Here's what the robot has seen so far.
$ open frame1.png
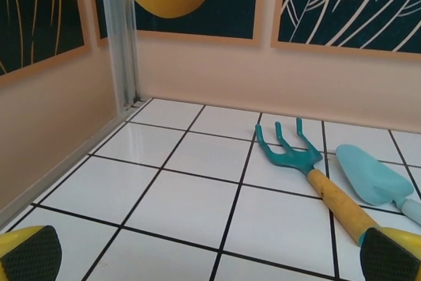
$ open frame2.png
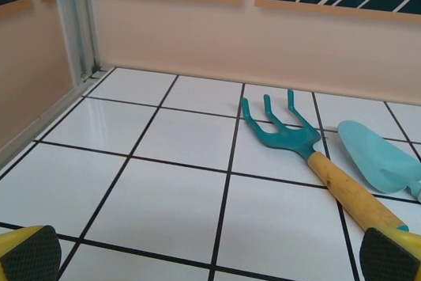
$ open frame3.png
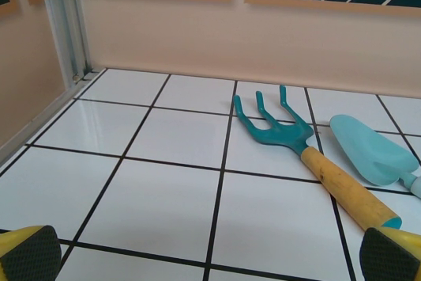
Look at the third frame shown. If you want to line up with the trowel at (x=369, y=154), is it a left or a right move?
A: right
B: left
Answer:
A
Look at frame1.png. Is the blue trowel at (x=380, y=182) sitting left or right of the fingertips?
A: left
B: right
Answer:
B
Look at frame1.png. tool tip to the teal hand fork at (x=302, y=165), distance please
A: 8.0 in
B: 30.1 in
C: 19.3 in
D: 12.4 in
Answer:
D
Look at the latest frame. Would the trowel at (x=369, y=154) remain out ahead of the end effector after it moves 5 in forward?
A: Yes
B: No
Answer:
A
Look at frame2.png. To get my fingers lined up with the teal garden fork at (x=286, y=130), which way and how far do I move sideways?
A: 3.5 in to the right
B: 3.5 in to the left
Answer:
A
